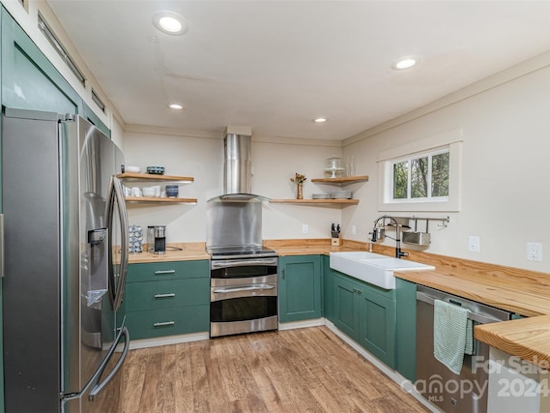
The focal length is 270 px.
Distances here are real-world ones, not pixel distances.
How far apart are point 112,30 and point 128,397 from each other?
95.0 inches

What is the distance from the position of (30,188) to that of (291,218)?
120 inches

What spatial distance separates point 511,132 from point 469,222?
2.30 feet

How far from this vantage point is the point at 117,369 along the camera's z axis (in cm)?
139

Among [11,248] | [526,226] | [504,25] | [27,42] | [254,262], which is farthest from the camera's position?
[254,262]

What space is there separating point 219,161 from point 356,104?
175cm

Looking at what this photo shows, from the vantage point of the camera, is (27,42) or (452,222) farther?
(452,222)

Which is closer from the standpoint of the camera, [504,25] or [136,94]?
[504,25]

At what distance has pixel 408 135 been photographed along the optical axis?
2814mm

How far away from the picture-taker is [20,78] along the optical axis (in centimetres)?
103

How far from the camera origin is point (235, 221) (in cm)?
348

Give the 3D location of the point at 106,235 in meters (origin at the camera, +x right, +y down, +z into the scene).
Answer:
(-0.82, 0.14, 1.27)

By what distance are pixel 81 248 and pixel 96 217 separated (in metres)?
0.19

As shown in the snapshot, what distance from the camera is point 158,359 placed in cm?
243

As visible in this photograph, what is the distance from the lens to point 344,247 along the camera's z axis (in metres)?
3.71

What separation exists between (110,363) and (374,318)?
200cm

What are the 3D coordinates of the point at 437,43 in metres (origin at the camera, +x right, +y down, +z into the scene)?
(0.95, -0.96, 1.62)

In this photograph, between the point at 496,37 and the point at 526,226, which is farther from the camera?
the point at 526,226

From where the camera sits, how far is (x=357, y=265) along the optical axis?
2.51 m

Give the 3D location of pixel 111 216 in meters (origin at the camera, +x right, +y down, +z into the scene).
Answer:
(-0.84, 0.05, 1.33)

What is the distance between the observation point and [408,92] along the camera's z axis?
7.52ft

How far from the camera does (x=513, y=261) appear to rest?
6.33ft

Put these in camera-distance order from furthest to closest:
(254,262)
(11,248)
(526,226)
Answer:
1. (254,262)
2. (526,226)
3. (11,248)
